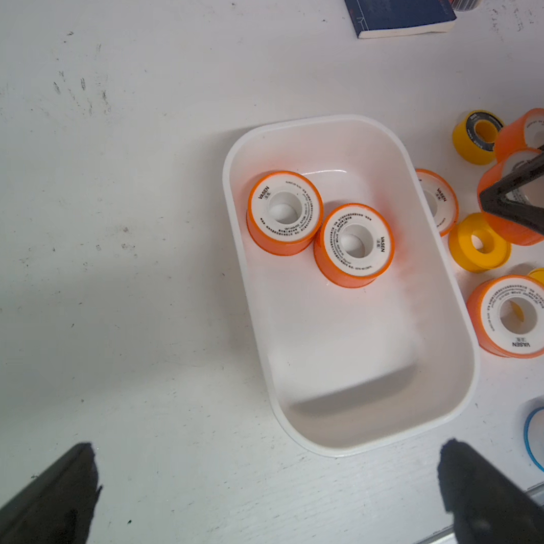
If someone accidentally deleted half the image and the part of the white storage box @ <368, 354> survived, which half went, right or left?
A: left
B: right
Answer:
A: left
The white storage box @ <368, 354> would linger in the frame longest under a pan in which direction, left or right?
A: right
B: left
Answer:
A: right
